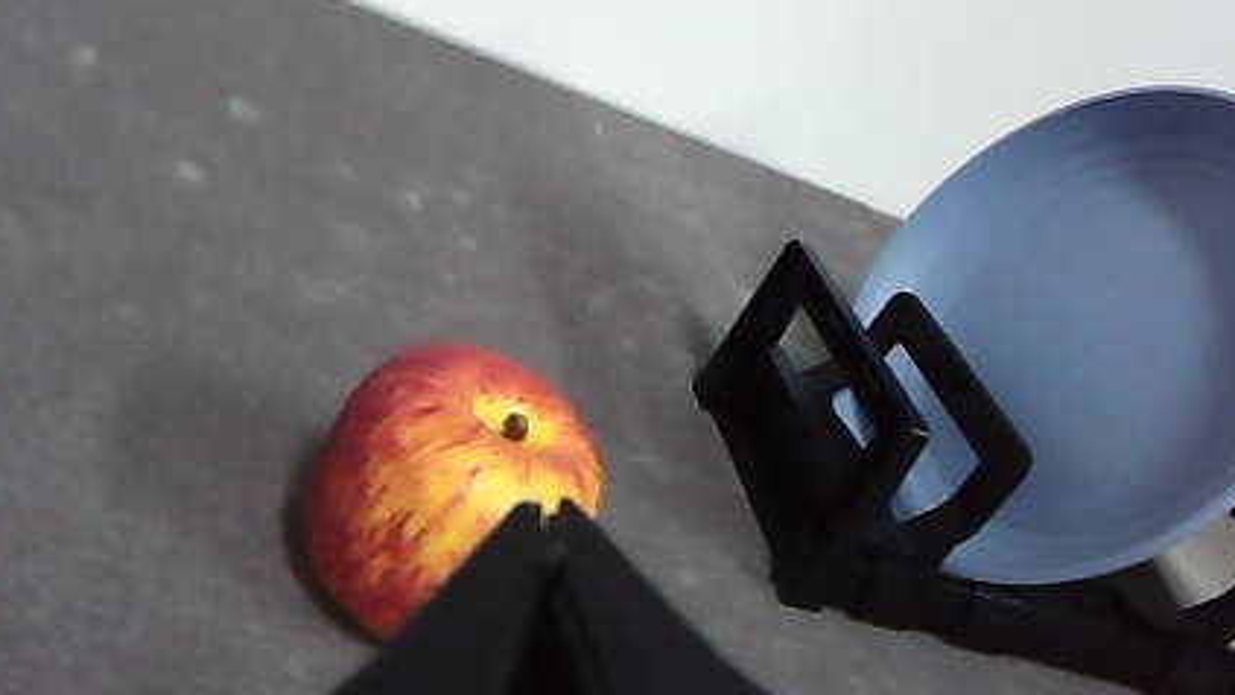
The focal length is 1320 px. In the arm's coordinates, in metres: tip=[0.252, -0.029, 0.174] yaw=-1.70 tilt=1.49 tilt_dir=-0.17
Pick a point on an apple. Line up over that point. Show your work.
Apple: pixel (445, 480)
Spot straight below the gripper: below the image
Gap right in the image ≈ 0.023 m
Gap up in the image ≈ 0.166 m
Image right, in the arm's axes = (cos(yaw), sin(yaw)) = (cos(-1.70), sin(-1.70)) = (-0.129, -0.992)
Image up, in the arm's axes = (-sin(yaw), cos(yaw)) = (0.992, -0.129)
Move = gap right × image right + gap up × image up = 0.023 × (-0.129, -0.992) + 0.166 × (0.992, -0.129) = (0.162, -0.044) m
Goal = tip + move = (0.252, -0.029) + (0.162, -0.044) = (0.414, -0.073) m
Distance to move = √(0.162² + (-0.044)²) = 0.168 m
Already lined up (within 0.02 m)? 0.168 ≥ 0.02, so no
